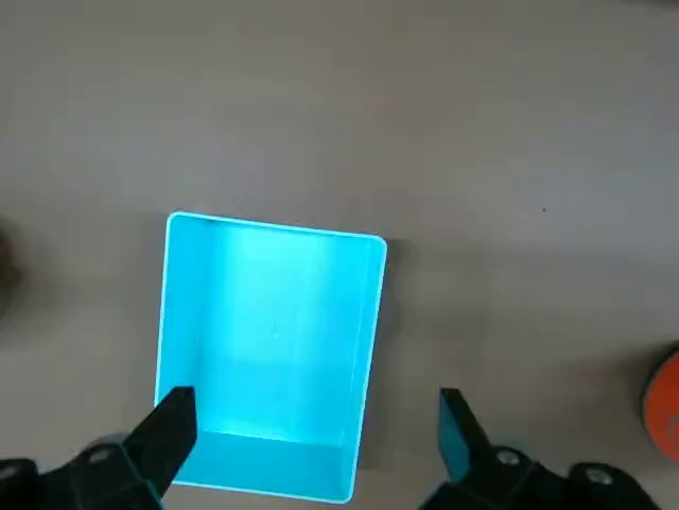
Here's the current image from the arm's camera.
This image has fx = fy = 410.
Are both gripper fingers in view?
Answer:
Yes, both are visible.
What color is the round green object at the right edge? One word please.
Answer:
Orange
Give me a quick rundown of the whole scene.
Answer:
An open, rectangular blue tray sits on a plain grayish surface between two dark gripper fingers at the bottom of the frame. A round orange-red object is cut off at the right edge, and something dark and blurry is partly in view at the left edge.
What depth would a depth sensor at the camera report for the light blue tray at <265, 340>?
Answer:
56.5 cm
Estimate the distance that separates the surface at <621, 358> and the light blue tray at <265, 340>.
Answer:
49.1 cm
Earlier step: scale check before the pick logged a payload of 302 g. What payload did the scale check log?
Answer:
The scale check logged 302 g.
